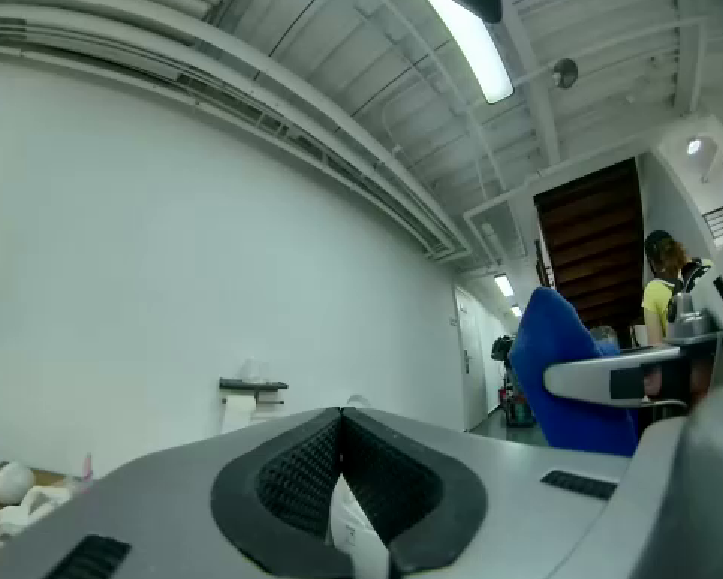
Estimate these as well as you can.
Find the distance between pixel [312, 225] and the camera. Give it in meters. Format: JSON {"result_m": 1.59}
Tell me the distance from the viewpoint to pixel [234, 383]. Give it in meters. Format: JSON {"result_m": 0.82}
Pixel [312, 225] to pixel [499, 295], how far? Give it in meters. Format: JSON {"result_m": 5.02}
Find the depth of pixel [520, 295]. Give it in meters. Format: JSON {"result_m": 4.76}
